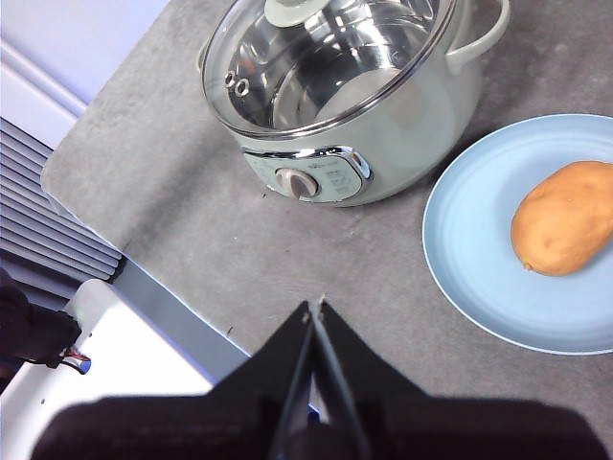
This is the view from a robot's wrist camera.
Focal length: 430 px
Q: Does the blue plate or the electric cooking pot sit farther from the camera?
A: the electric cooking pot
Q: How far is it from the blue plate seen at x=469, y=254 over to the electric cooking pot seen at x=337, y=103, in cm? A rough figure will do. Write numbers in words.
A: twenty-three centimetres
